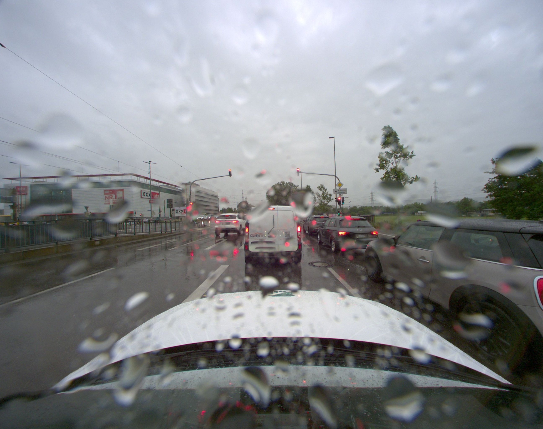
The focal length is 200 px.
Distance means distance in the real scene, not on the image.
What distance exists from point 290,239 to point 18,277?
28.6 feet

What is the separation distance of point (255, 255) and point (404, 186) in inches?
633

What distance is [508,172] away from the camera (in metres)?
29.3

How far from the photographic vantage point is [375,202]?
21917 millimetres

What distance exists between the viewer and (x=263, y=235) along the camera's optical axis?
5892mm

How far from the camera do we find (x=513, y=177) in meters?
30.7

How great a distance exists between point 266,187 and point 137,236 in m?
10.4

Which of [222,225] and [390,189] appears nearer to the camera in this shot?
[222,225]

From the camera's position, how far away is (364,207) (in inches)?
880

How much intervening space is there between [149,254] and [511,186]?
46298 millimetres

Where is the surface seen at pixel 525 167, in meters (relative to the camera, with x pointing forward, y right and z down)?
(29.24, 36.08, -6.44)

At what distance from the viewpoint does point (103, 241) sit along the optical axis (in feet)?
32.1

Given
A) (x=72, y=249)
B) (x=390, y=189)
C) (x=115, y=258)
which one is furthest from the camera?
(x=390, y=189)

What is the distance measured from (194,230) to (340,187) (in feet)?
53.9

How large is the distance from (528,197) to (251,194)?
4721 cm

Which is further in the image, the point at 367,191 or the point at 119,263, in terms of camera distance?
the point at 367,191

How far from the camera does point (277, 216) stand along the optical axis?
5924mm

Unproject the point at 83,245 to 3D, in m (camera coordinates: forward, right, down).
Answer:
(8.77, -8.28, 1.37)

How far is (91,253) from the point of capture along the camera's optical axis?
27.4 ft

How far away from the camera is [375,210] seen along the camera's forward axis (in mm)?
21881

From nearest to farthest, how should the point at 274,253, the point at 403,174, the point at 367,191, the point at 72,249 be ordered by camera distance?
the point at 274,253 < the point at 72,249 < the point at 403,174 < the point at 367,191

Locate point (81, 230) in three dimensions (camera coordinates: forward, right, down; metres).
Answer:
(8.84, -8.42, 0.74)

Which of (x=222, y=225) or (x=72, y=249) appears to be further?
(x=222, y=225)
